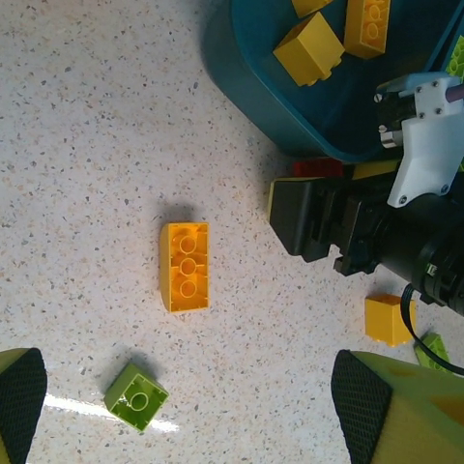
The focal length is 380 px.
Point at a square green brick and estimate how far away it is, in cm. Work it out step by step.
Position in the image: (135, 396)
Endpoints: (114, 381), (155, 413)
Size in the image = √((155 - 114)² + (413 - 381)²) = 52 px
Real size ≈ 3.7 cm
Depth = focal length · real size / size in the image = 380 · 3.7 / 52 = 27.0 cm
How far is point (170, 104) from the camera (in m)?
0.282
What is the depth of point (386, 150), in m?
0.283
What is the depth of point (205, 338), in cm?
30.4
